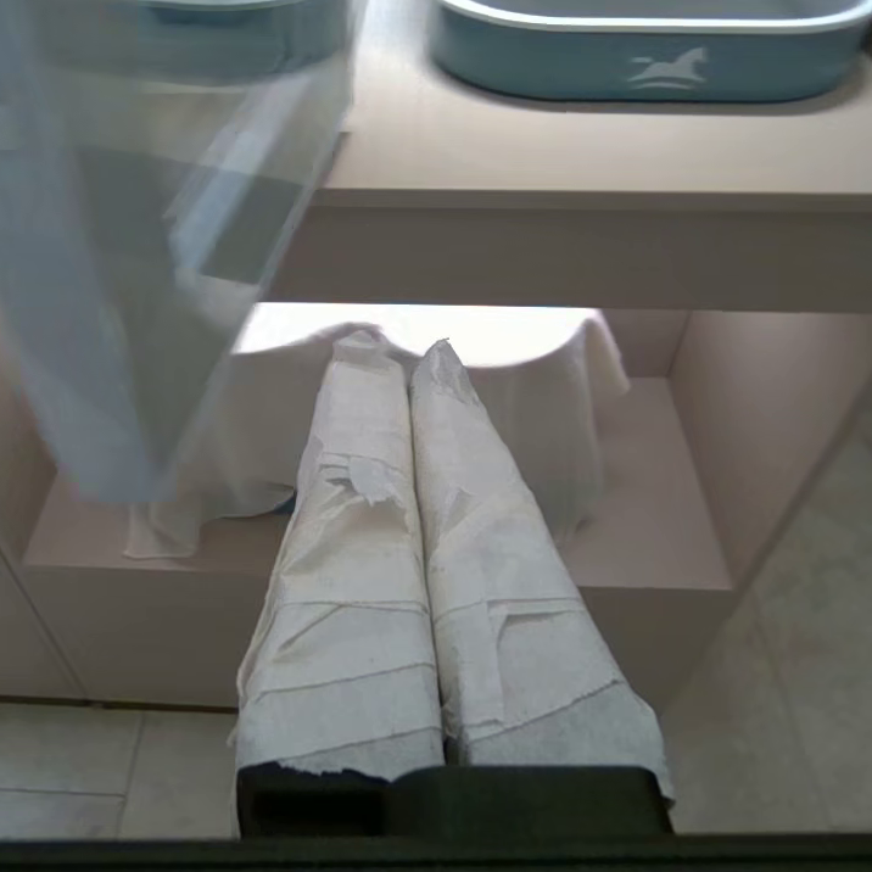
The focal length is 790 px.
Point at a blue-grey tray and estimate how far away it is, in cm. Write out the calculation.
Position in the image: (648, 50)
Endpoints: (430, 49), (861, 49)
Span in pixels = 861 − 430 = 431 px
Physical span ≈ 32.6 cm
Depth = focal length × physical span / span in pixels = 790 × 32.6 / 431 = 59.8 cm
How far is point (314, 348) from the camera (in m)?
0.805
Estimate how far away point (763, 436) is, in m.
0.822
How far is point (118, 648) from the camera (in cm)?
106.6
